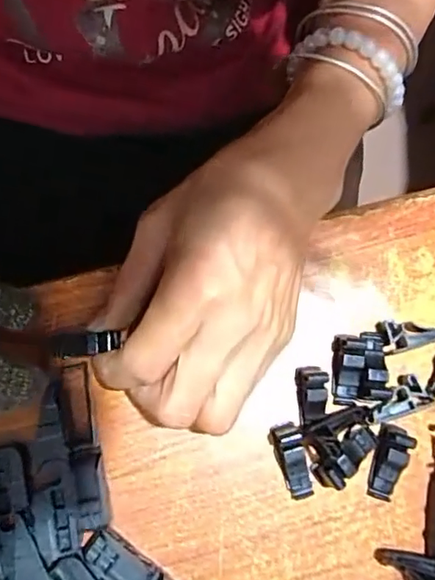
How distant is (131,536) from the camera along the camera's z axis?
22.1cm

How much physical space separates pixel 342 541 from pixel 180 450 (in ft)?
0.254

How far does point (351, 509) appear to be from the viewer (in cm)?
22.9

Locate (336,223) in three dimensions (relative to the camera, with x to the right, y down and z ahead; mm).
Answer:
(56, -32, 250)

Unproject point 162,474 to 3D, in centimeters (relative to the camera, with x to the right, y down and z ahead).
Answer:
(-2.4, 8.0, 22.8)

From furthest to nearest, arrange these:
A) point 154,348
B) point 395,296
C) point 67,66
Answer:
point 67,66
point 395,296
point 154,348

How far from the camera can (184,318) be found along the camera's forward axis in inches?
7.25

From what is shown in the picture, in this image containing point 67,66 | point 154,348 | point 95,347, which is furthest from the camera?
point 67,66

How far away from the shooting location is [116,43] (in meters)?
0.246

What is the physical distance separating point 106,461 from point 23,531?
0.134 feet

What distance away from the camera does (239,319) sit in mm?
190

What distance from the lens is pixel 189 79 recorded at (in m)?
0.297

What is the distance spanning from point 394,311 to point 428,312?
0.014m

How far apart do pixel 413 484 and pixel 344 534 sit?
0.119 ft

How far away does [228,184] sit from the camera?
7.79 inches

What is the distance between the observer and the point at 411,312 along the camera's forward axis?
24.4 cm

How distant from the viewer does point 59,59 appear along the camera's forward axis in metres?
0.281

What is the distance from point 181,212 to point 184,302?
0.040 m

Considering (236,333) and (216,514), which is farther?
(216,514)

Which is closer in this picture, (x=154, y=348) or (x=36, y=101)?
(x=154, y=348)

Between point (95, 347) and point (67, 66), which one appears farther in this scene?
point (67, 66)

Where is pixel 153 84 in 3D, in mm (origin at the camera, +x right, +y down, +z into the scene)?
(-38, -120, 299)
